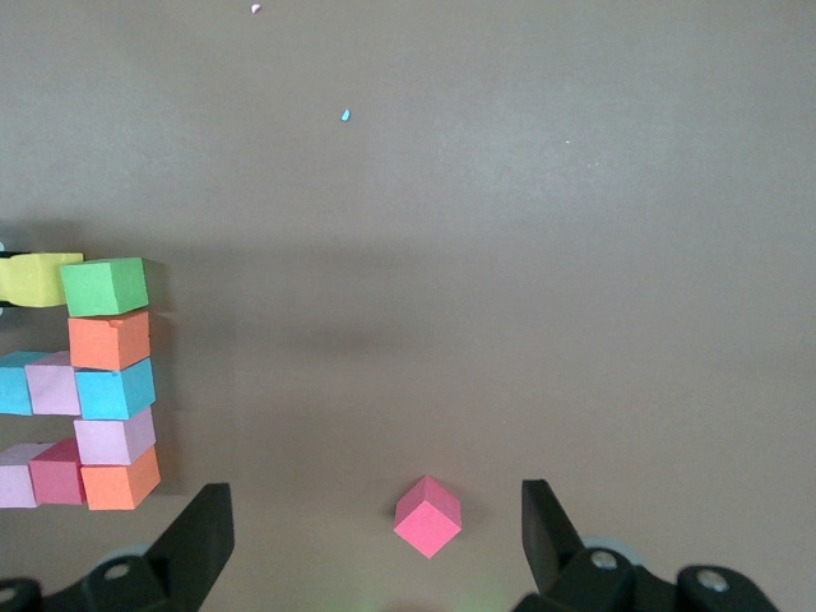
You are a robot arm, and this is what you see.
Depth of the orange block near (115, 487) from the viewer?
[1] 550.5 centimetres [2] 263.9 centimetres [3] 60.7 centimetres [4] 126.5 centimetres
3
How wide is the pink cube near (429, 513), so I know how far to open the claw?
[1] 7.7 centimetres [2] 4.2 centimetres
1
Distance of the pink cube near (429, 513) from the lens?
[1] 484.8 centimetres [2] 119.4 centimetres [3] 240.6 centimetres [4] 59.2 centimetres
4
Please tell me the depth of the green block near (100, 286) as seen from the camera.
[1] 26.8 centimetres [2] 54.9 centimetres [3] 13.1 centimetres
2
